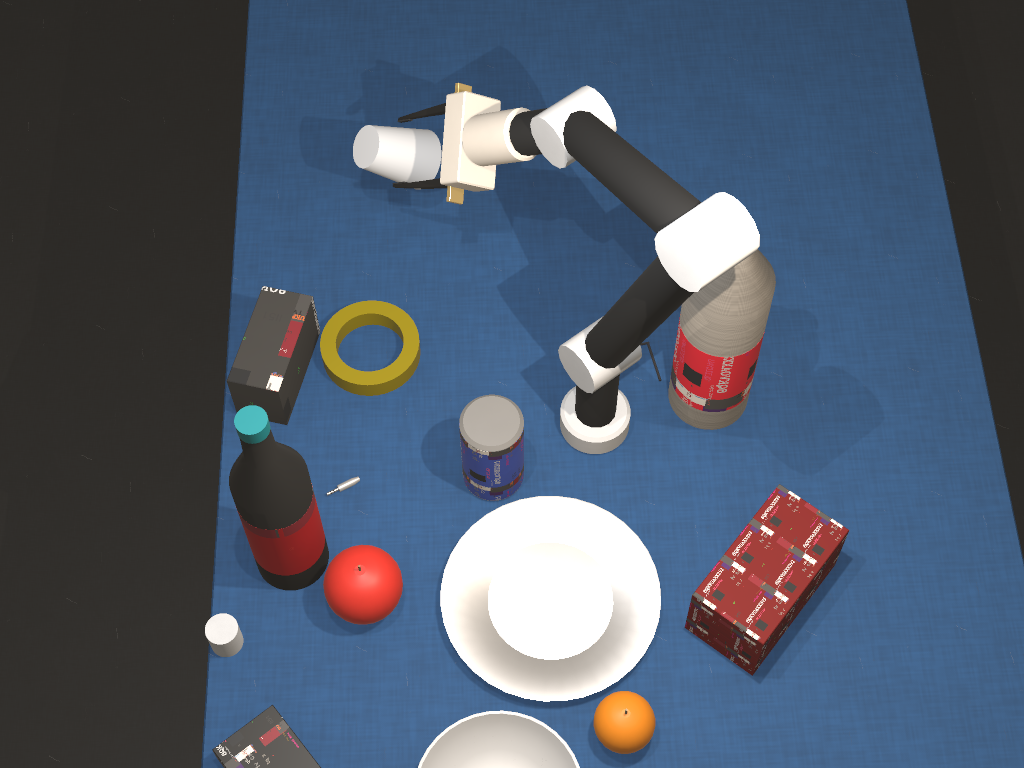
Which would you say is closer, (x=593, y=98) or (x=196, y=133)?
(x=593, y=98)

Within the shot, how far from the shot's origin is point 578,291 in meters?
1.865

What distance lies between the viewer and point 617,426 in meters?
1.737

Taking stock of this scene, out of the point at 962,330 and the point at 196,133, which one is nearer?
the point at 962,330

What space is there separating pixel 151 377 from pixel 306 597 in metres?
0.996

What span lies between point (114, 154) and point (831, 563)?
163.9 centimetres

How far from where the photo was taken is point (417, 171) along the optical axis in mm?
1800

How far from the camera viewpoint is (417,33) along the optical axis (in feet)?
6.767

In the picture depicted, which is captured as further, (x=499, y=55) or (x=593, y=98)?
(x=499, y=55)

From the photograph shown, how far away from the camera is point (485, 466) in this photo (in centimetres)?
165.9

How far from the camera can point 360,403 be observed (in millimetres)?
1793

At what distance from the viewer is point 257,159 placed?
1.964 meters

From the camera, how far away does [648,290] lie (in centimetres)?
140.9

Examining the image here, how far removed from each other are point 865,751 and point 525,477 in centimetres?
45.1

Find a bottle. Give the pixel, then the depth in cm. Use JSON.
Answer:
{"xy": [277, 505], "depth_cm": 151.7}

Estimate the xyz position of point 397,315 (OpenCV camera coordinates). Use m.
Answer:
(-0.129, -0.077, 1.822)

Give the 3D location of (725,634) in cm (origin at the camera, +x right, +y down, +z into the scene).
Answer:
(21.1, 24.8, 160.0)

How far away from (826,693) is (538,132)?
2.067 feet
